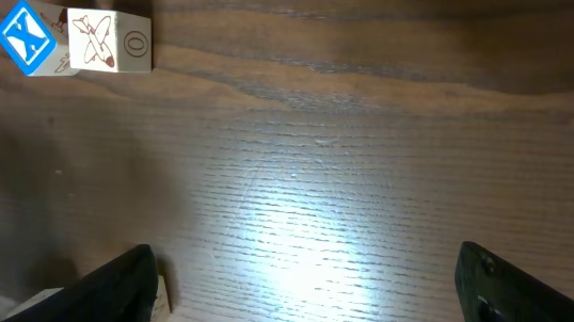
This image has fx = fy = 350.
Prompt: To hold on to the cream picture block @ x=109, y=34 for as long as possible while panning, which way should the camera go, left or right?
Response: Left

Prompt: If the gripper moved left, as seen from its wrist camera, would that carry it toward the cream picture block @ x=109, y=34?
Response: Yes

